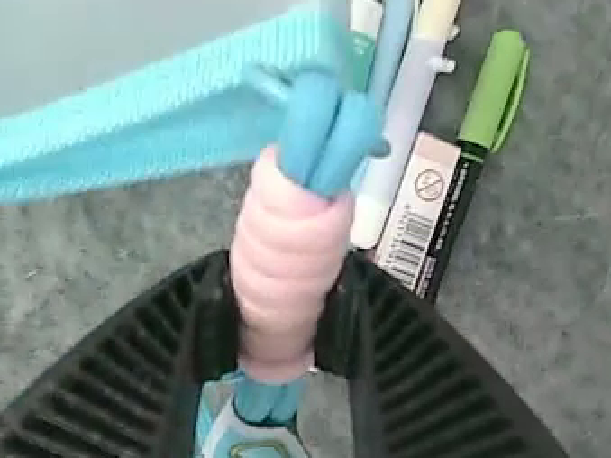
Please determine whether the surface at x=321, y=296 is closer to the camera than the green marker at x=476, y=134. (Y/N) Y
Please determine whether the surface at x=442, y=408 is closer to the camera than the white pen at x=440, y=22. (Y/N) Y
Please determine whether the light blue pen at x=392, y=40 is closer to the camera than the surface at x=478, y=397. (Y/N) N
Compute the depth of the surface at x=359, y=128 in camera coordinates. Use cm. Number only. 10.8
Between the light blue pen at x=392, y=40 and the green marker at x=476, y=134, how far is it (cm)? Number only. 4.3
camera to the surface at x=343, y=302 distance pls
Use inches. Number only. 4.8
